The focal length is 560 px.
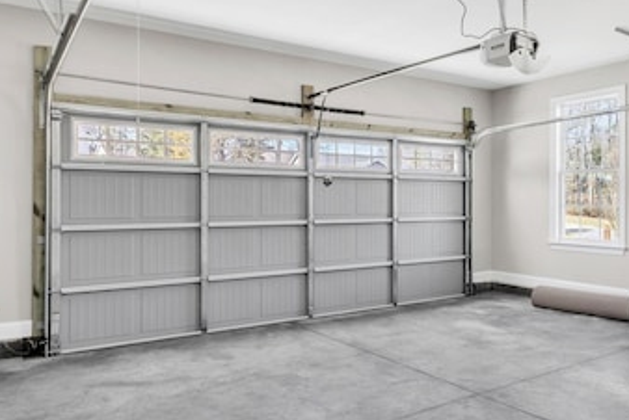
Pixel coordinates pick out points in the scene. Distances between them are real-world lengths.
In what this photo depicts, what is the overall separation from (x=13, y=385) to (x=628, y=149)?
6.44m

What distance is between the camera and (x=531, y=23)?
506 centimetres

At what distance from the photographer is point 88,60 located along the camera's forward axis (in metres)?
5.57

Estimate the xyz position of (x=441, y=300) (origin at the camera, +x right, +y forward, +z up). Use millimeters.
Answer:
(1771, 7499, -1240)

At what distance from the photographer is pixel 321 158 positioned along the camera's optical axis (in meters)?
6.67

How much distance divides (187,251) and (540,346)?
3.58 metres

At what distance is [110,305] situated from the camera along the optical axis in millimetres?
5583

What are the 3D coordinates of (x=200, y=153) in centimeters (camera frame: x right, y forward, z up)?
(-112, 596, 58)

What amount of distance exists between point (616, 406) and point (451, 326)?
258cm

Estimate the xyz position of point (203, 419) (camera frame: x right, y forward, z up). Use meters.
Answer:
(-0.65, 3.58, -1.28)

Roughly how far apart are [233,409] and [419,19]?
3.74 m

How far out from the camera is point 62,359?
5173 millimetres

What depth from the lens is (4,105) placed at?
5270mm

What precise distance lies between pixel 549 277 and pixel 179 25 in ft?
17.8

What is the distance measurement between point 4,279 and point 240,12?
10.2 ft

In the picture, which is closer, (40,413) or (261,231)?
(40,413)

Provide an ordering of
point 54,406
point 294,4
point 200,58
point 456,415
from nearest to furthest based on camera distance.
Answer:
point 456,415, point 54,406, point 294,4, point 200,58

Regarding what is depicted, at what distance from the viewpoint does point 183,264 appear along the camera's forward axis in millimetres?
5909

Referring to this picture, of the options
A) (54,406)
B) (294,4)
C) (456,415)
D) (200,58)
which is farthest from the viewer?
(200,58)

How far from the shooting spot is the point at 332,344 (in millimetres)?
5336

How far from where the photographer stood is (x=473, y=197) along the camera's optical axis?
7914 mm

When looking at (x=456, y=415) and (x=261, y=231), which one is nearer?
(x=456, y=415)

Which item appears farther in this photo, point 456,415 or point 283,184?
point 283,184
